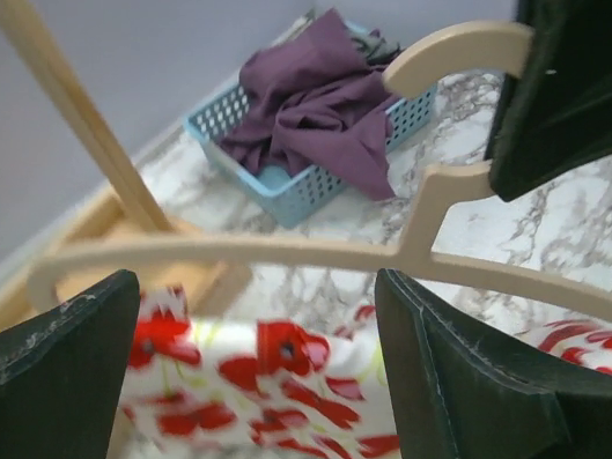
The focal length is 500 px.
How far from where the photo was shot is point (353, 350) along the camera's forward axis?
0.980 feet

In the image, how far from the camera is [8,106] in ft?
1.953

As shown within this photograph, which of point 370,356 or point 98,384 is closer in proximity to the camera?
point 98,384

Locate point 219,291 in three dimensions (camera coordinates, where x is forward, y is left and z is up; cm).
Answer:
(55.5, 9.7, -6.9)

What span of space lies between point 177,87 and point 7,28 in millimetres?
413

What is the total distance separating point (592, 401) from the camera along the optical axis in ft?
0.169

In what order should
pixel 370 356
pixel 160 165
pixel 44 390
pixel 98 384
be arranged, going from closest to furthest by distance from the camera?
pixel 44 390 < pixel 98 384 < pixel 370 356 < pixel 160 165

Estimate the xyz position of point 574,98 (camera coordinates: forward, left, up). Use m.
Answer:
(0.177, -0.093, 0.046)

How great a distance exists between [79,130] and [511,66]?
1.357 ft

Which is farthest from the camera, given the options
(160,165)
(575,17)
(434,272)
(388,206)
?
(160,165)

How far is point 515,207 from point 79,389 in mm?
582

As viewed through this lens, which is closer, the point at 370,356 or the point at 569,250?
the point at 370,356

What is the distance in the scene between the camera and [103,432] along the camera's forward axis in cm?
11.8

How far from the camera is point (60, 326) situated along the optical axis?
0.317ft

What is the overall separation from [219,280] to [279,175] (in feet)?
0.647

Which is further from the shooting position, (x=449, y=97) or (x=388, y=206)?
(x=449, y=97)

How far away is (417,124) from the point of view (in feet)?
2.257

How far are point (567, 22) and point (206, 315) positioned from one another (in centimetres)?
46.4

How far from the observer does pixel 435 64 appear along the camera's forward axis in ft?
0.597

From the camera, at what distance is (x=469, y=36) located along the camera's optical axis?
0.573 feet

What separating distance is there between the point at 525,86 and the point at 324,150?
1.283ft

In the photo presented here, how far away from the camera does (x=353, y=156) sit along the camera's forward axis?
1.860 ft

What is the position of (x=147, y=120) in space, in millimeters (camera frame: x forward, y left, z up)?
(770, 249, 170)
